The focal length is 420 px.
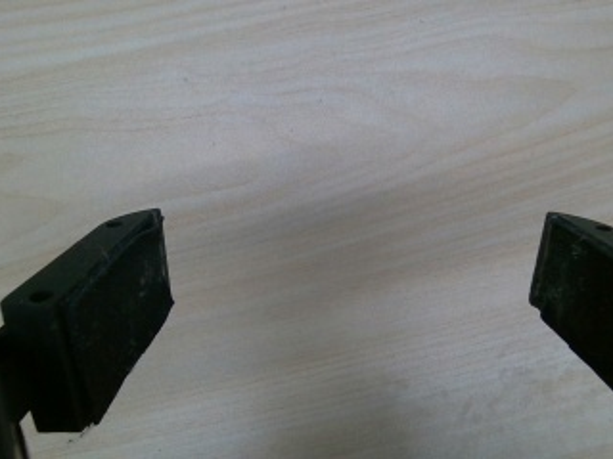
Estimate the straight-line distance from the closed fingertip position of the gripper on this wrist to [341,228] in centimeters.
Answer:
4.4

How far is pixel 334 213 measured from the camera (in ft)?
0.512

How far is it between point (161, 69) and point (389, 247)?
110mm

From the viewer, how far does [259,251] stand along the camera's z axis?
0.156m

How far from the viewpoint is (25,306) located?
0.206ft

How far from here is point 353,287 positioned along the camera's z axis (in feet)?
0.505

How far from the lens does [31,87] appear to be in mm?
162

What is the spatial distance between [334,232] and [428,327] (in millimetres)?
50

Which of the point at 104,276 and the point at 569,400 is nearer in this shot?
the point at 104,276

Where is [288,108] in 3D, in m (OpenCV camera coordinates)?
(-0.007, -0.046, 0.159)

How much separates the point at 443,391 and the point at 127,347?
116 millimetres

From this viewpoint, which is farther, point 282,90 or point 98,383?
point 282,90

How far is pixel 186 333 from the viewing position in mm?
154

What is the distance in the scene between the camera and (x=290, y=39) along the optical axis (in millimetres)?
161

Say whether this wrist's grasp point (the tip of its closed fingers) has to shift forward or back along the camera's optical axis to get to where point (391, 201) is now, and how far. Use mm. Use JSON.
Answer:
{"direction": "forward", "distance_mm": 45}

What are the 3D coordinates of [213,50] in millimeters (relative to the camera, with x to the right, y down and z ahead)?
(-36, -69, 161)

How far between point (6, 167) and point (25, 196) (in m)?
0.013

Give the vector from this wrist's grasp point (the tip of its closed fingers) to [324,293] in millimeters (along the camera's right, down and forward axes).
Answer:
(-7, 22, 43)

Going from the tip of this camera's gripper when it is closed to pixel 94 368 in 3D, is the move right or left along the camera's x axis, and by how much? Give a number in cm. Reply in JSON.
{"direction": "left", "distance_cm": 4.9}

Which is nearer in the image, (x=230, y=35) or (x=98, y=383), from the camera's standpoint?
(x=98, y=383)

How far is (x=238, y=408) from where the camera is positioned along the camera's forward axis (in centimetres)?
15.1

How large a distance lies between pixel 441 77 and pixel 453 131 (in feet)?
0.071

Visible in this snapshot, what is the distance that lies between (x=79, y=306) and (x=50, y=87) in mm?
132

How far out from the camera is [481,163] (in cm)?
15.6

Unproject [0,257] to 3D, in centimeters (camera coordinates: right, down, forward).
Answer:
(-11.3, 1.0, 15.7)
